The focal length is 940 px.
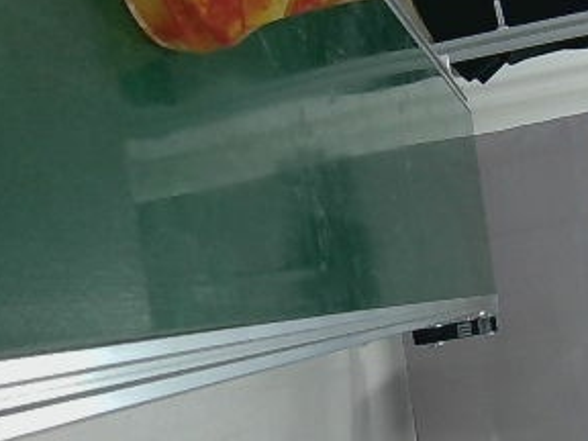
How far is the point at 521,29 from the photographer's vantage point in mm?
1519

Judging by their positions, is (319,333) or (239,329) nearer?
(239,329)

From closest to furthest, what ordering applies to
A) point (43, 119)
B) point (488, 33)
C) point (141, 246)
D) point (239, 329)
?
point (43, 119) < point (141, 246) < point (239, 329) < point (488, 33)

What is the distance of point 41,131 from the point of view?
0.810 feet

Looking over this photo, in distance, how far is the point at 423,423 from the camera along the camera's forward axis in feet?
5.084

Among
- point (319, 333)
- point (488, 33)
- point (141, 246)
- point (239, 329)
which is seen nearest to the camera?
point (141, 246)

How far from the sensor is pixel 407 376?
1564 millimetres

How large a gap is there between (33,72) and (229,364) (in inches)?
5.29

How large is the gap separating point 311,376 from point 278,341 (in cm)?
70.1

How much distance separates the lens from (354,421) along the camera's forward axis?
1.222 meters

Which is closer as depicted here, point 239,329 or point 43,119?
point 43,119

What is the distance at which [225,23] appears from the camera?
1.065 ft

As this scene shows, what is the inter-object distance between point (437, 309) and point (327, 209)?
0.328 meters

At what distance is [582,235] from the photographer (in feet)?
4.834

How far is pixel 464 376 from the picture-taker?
1.527m

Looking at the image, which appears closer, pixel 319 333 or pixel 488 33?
pixel 319 333

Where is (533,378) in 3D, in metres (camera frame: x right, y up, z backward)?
(0.387, -0.255, -1.488)

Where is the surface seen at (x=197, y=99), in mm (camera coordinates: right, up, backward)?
(-35, 44, -351)

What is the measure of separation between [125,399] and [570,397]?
1319mm

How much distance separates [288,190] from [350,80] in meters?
0.186

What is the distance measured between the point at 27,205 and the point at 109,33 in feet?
0.259

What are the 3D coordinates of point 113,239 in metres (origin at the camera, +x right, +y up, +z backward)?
(-0.052, -0.006, -0.274)

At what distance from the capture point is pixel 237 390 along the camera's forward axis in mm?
873
